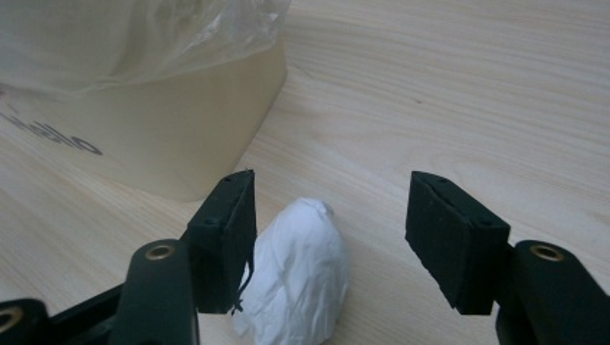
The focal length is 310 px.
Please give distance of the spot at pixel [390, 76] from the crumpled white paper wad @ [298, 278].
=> It's about 6.6 in.
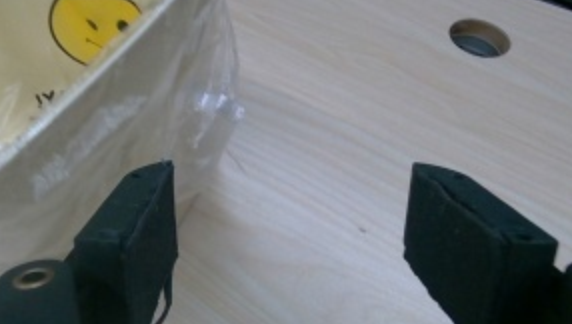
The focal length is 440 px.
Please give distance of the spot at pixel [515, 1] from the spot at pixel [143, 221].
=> It's about 17.1 in.
